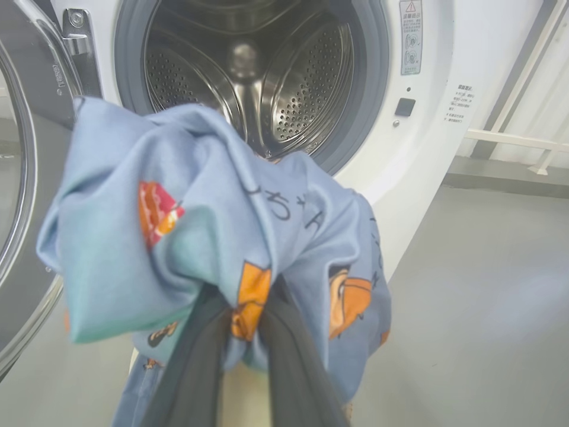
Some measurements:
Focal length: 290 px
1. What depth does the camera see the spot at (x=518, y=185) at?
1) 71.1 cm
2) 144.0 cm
2
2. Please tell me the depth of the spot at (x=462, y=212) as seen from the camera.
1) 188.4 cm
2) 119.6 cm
2
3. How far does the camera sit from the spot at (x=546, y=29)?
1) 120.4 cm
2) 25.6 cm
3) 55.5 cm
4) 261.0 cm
1
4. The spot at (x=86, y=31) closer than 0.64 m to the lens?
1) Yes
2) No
1
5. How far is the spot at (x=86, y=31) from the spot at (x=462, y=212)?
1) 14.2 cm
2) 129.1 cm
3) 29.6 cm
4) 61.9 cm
2
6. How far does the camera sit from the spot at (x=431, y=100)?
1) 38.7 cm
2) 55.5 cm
1
